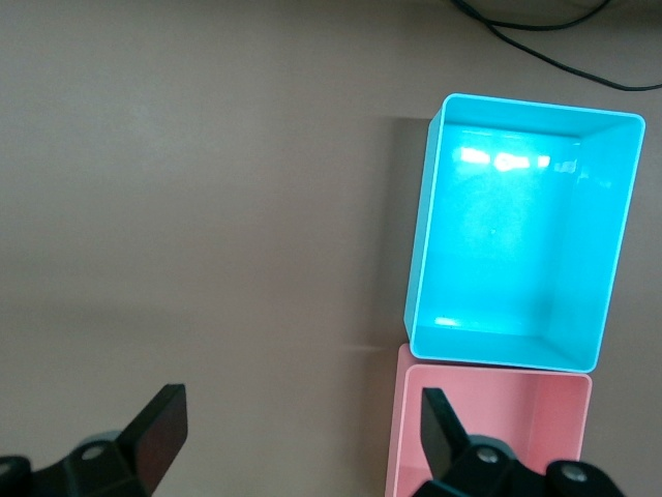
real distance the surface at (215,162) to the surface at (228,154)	0.021 m
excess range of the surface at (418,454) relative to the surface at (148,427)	0.511 m
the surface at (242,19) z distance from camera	0.543 m
